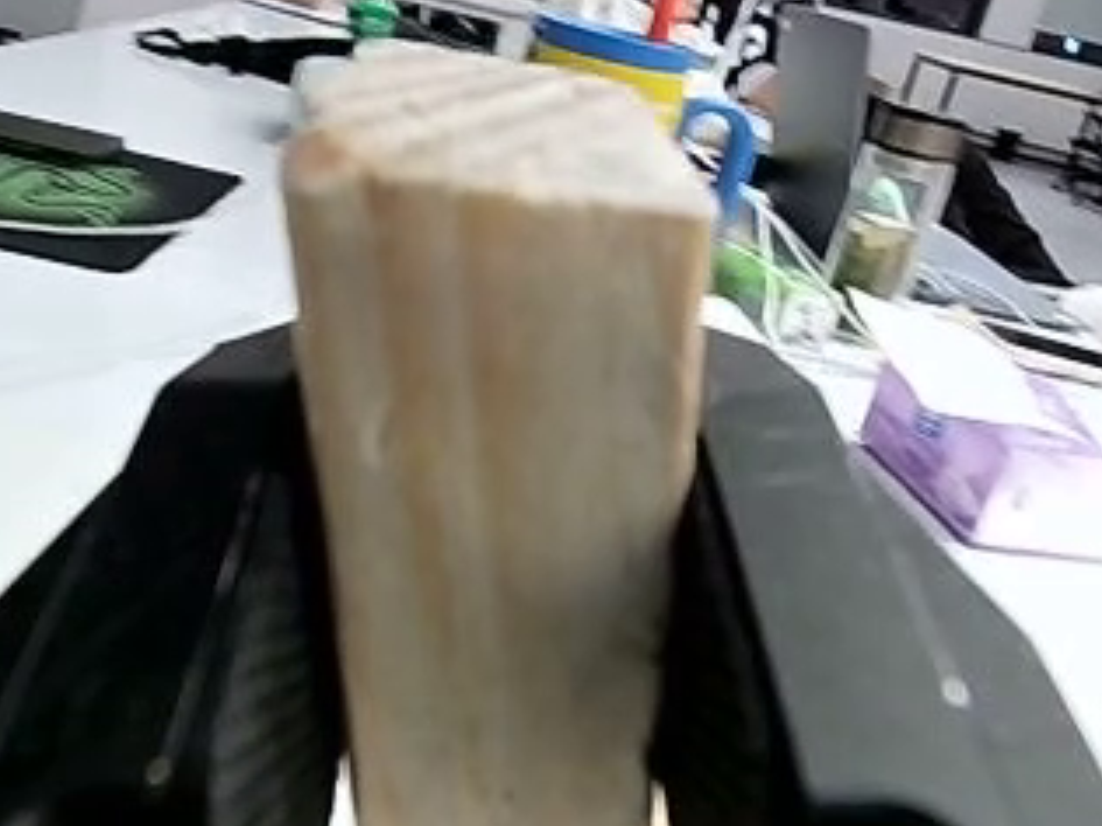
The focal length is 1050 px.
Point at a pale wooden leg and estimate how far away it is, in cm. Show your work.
Pixel: (495, 505)
Endpoints: (327, 539), (669, 539)
Size in the image = 669 − 327 = 342 px
Physical size ≈ 2.2 cm
Distance from the camera = focal length × physical size ÷ size in the image = 1050 × 2.2 ÷ 342 = 6.8 cm
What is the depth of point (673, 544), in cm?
6.7
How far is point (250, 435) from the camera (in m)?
0.066
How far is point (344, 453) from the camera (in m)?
0.065
